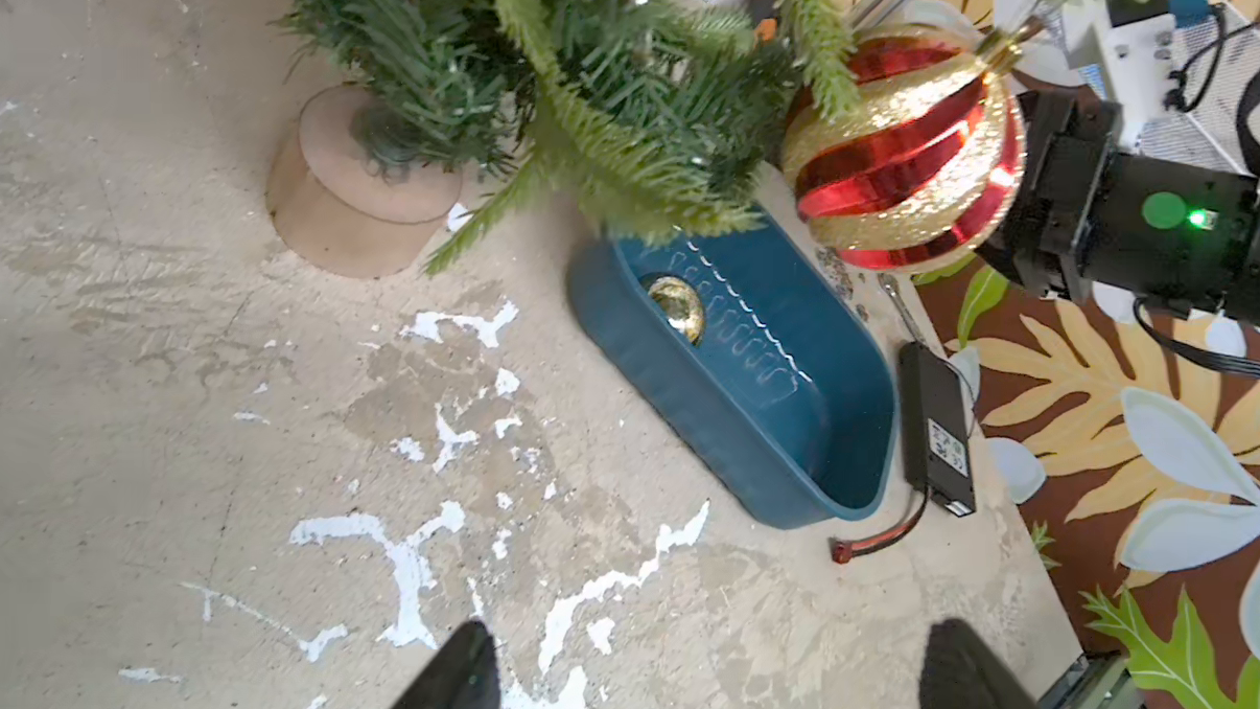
From the image, the width of the red-and-gold striped ornament at 903,175 is estimated at seven centimetres.
When the red-and-gold striped ornament at 903,175 and the gold ball at 673,292 are compared by camera distance, the farther is the gold ball.
distance from the red-and-gold striped ornament at 903,175 to the gold ball at 673,292 is roughly twenty-four centimetres
